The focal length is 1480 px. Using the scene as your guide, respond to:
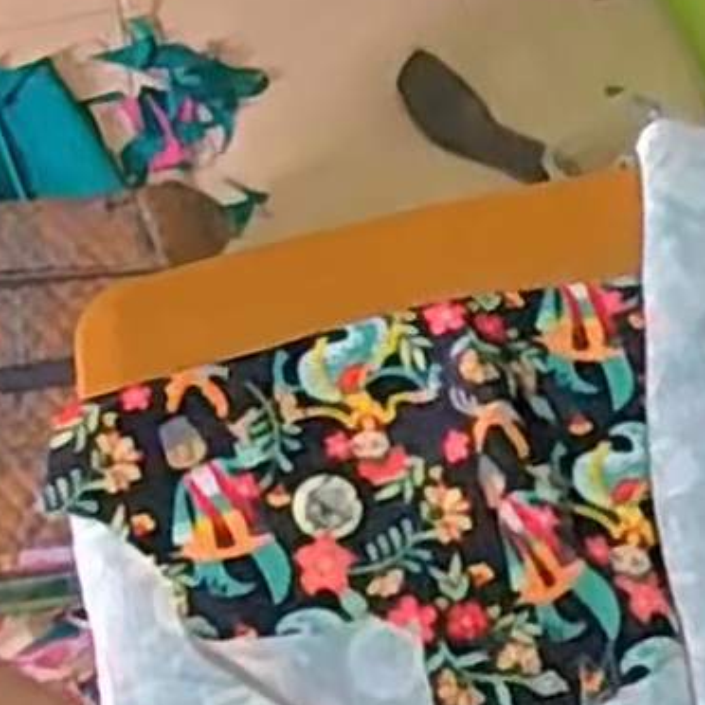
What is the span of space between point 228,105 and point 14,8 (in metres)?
0.310

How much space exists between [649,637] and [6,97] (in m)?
1.232

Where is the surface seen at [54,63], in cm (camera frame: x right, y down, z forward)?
(-33.7, -32.5, 163.1)

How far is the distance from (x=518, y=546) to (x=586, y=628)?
0.039 metres

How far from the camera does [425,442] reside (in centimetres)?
62.9

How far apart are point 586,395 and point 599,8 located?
1123 millimetres

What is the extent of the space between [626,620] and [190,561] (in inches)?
6.68

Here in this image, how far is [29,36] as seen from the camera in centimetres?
169.4

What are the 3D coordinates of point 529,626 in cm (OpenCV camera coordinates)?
(6.8, 10.4, 58.9)

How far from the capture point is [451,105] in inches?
60.55

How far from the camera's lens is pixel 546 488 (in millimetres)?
599

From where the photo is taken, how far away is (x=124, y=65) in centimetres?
161.6

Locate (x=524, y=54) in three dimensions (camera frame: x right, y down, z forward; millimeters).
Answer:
(203, -353, 1729)

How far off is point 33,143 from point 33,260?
442 mm

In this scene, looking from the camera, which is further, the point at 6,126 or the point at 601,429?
the point at 6,126

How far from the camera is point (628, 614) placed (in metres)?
0.562

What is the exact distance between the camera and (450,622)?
0.595 metres

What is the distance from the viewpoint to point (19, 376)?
1153 mm

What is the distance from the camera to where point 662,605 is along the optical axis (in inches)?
22.39
